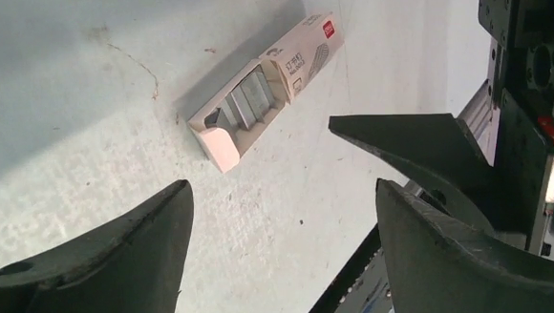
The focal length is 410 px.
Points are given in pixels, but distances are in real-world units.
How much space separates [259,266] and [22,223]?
0.516 ft

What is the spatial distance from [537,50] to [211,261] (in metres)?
0.193

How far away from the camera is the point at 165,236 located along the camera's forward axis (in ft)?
0.384

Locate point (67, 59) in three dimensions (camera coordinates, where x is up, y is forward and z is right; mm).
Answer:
(36, 150, -77)

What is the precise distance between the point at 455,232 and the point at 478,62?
58.7 cm

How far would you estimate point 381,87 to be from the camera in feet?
1.183

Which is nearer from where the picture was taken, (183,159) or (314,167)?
(183,159)

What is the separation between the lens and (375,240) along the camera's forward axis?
44.4cm

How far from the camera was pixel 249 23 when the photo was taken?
217mm

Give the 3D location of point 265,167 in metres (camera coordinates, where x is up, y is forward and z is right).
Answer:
(-0.007, 0.257, -0.007)

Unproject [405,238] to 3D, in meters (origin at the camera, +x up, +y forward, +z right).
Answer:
(-0.022, 0.112, 0.035)

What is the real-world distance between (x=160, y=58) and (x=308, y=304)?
24.8 centimetres

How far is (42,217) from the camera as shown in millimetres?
158

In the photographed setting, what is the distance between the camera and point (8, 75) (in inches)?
5.39

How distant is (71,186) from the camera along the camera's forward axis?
0.537 feet

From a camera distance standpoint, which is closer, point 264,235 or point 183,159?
point 183,159

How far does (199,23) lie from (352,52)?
5.90 inches

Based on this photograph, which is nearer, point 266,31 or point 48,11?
point 48,11

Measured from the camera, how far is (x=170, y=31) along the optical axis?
180 millimetres

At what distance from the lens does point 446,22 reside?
450 mm

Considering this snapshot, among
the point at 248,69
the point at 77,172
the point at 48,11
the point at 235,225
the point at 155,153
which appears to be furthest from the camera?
the point at 235,225

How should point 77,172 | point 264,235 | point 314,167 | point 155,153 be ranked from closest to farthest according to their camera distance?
point 77,172
point 155,153
point 264,235
point 314,167
